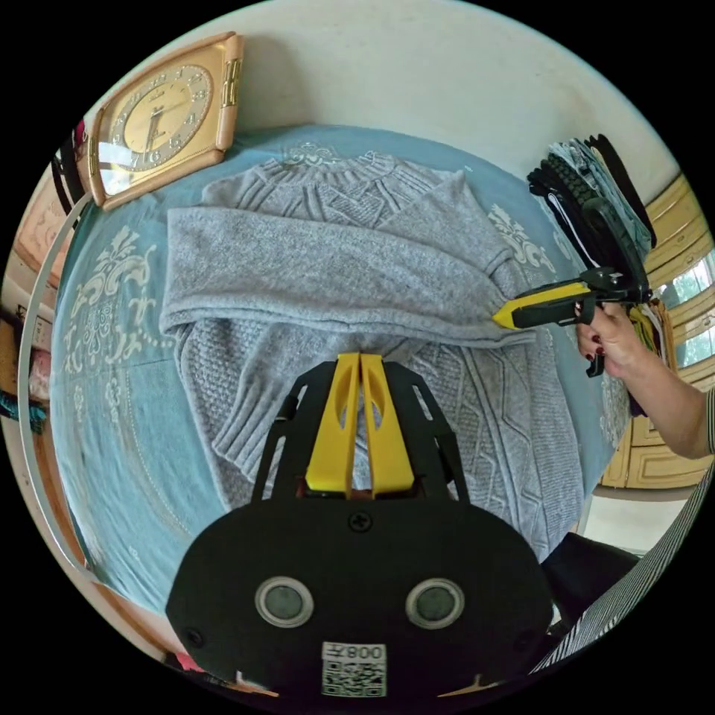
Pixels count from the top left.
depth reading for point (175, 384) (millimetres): 201
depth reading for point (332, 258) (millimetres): 268
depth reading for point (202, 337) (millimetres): 207
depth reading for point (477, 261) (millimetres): 315
